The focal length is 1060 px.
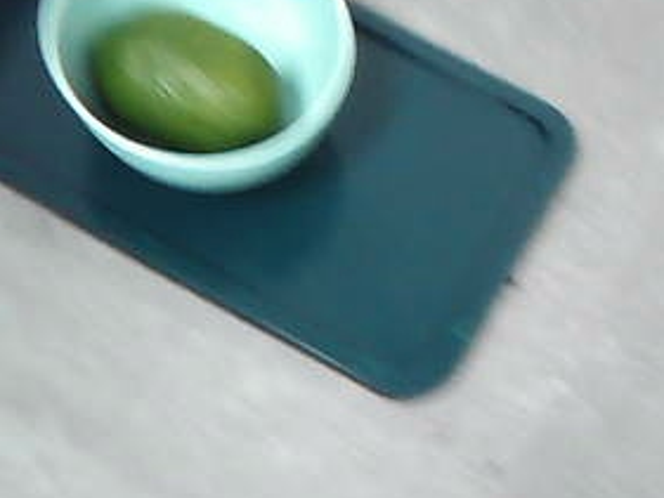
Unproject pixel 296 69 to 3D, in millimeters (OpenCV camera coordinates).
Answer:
(-15, -77, 470)

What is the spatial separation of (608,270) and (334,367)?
0.13 m

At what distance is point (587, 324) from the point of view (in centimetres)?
46.1

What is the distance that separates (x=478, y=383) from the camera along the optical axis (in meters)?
0.45

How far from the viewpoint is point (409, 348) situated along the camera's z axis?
1.463 ft

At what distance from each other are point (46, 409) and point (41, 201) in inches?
3.63

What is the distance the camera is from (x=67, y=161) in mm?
476

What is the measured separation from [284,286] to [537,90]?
6.33 inches

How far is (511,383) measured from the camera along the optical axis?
44.7 cm

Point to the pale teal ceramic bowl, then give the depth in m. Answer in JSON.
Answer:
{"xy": [306, 38], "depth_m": 0.468}

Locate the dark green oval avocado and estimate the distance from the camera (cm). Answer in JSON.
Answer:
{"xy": [185, 83], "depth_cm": 43.6}

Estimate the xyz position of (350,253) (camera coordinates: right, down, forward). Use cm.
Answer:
(0.8, 0.2, 46.5)

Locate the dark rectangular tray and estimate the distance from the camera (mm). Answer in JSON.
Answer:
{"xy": [400, 249], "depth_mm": 467}

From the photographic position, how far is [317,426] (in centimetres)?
43.3

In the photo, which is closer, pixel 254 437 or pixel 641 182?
pixel 254 437

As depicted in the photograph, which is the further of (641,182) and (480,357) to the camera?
(641,182)

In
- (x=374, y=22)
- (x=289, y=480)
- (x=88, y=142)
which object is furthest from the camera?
(x=374, y=22)

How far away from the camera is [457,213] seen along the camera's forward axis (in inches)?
18.77

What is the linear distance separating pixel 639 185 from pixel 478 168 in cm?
7.7

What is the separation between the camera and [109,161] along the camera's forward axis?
1.565 feet
